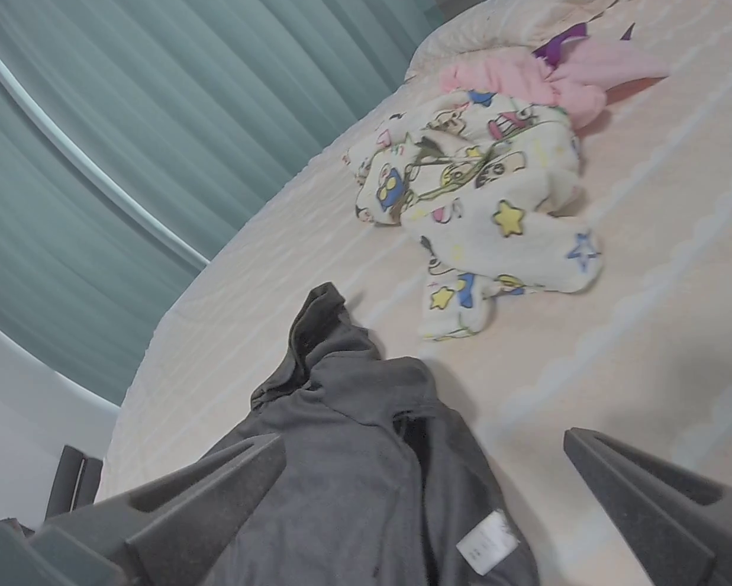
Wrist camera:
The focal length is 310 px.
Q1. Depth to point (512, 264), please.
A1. 17.7 centimetres or so.

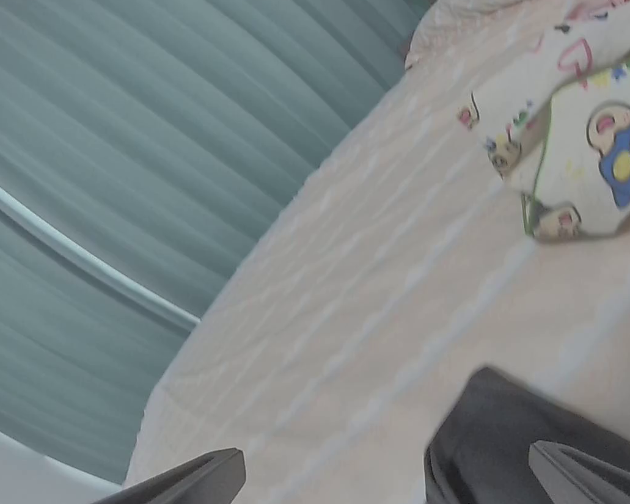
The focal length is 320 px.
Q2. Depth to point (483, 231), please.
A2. 22.8 centimetres or so.

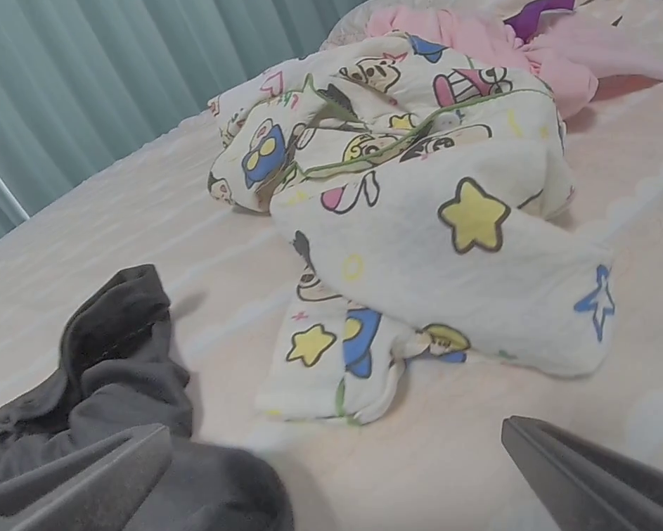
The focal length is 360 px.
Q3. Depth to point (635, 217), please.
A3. 15.1 centimetres or so.

